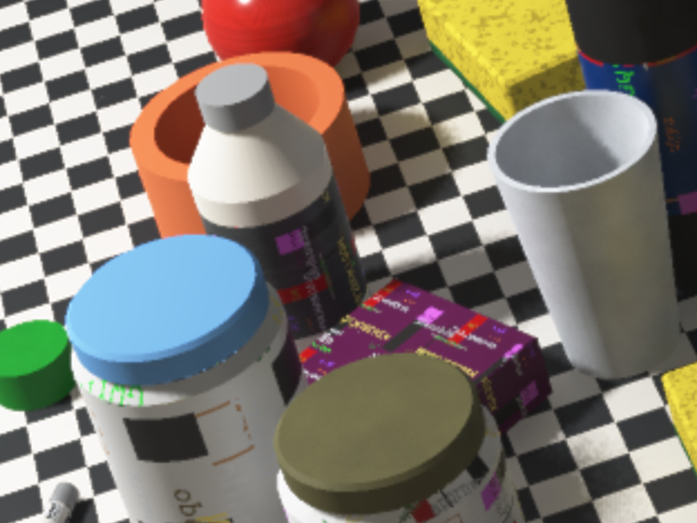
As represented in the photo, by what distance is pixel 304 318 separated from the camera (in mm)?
1413

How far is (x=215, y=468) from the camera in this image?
1.280 m

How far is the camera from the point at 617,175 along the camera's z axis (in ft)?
4.275

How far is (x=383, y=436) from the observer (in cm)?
120.3

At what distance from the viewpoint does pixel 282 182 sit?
137.9 centimetres

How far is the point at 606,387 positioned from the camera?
1366 millimetres

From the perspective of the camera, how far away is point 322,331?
1419 mm

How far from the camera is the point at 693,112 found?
135.2cm
